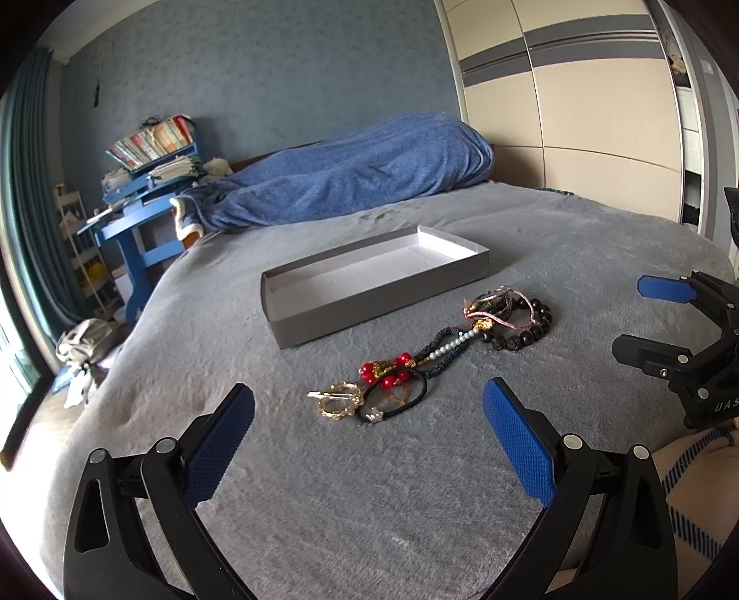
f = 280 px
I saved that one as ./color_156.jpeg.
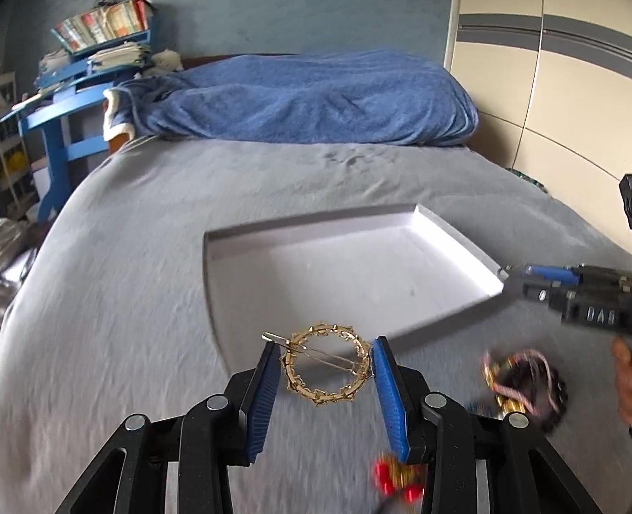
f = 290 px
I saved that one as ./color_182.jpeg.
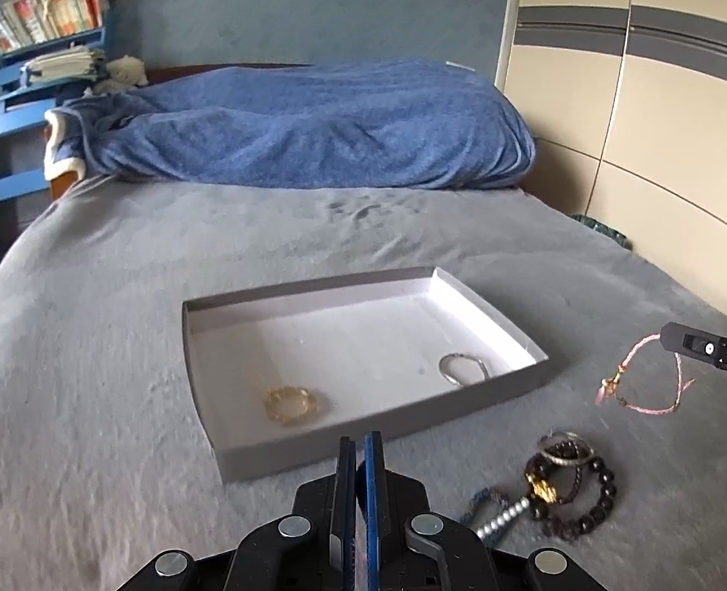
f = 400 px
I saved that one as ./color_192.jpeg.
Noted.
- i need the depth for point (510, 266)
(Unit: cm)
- 62 centimetres
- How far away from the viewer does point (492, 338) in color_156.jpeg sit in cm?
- 25 centimetres
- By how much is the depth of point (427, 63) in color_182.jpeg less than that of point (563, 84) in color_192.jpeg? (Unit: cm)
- 52 centimetres
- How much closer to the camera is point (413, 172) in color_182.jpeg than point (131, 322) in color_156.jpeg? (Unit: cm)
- 70 centimetres
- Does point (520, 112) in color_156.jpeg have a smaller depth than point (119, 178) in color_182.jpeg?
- No
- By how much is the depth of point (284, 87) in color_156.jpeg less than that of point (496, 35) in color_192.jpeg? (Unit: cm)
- 36 centimetres
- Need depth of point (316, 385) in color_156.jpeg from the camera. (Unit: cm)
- 24 centimetres
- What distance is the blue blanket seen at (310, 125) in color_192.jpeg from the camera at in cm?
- 98 centimetres
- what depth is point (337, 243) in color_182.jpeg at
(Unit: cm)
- 35 centimetres
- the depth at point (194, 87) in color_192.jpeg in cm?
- 106 centimetres
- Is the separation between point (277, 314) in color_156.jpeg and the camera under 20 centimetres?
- No
